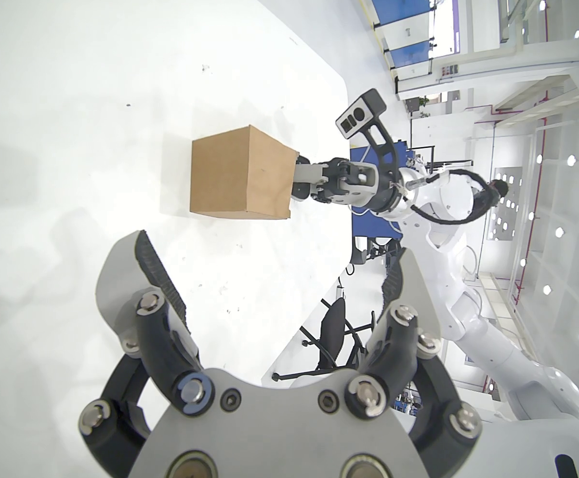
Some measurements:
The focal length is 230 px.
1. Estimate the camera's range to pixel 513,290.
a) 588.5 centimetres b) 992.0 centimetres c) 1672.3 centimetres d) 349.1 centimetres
a)
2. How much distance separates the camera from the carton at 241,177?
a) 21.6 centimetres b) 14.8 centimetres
a)
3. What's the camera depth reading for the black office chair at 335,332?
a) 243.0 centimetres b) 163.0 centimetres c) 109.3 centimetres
b)
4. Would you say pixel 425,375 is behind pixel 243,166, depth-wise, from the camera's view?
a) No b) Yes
a)
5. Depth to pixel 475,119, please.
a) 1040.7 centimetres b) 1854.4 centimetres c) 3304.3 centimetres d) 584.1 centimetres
d)
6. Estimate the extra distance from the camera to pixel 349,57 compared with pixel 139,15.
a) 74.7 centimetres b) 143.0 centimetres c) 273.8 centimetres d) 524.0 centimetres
c)
